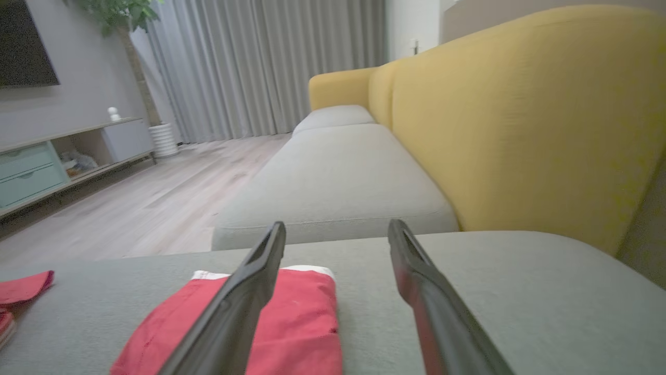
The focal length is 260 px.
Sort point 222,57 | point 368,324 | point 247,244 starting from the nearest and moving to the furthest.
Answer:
1. point 368,324
2. point 247,244
3. point 222,57

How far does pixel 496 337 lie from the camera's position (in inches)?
8.74

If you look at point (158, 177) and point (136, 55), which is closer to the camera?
point (158, 177)

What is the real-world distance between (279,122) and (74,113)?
2.10 meters

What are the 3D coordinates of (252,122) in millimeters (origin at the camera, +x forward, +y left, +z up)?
(3538, 1123, 1195)

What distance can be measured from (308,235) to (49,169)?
2280 millimetres

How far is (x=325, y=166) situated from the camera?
0.74m

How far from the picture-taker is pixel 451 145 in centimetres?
59.7

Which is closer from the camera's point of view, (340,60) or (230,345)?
(230,345)

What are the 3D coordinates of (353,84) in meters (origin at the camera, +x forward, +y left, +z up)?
(2.503, -0.196, 1.214)

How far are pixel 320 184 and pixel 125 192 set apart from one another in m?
2.06

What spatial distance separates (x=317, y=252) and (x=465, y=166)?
37.3cm

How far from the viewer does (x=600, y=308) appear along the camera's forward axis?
24.1 centimetres

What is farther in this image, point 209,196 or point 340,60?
point 340,60

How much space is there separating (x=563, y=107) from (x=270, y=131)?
3568 mm

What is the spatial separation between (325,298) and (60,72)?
3243 millimetres

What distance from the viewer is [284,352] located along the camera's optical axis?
18.5cm

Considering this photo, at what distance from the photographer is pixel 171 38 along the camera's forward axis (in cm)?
311.9

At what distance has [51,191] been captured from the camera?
169.6cm

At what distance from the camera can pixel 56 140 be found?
1.98 metres

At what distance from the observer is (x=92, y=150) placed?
2.18m

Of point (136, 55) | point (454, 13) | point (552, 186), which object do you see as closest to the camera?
point (552, 186)

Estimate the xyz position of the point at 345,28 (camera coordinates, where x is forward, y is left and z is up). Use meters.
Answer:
(3.046, -0.146, 2.163)
